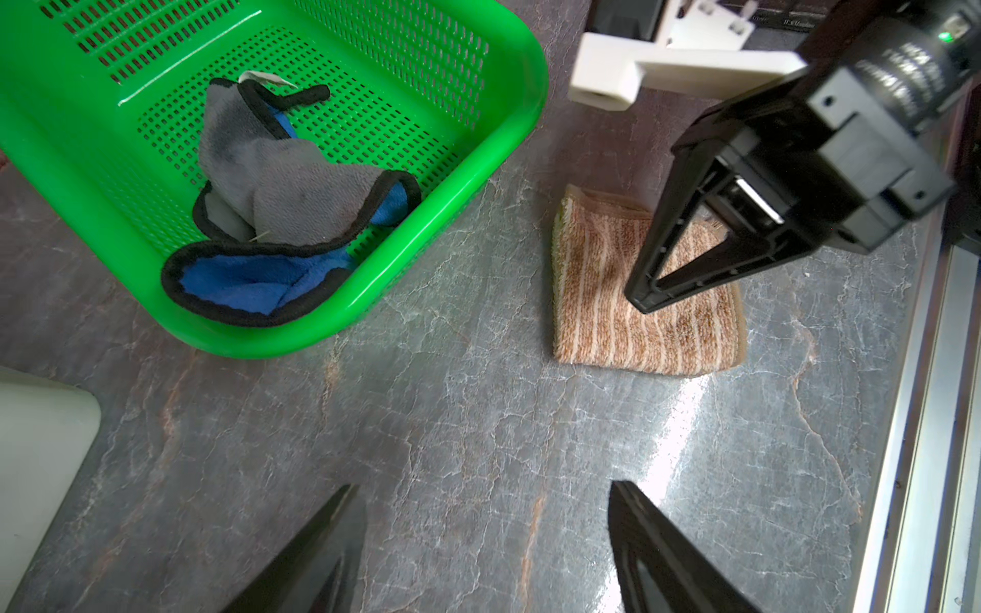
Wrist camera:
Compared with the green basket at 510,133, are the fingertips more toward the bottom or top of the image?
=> bottom
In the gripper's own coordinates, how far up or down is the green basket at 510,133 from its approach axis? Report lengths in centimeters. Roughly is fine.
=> up: 8 cm
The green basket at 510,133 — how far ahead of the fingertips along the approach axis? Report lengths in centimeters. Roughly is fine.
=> 16 cm
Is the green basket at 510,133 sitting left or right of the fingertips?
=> right
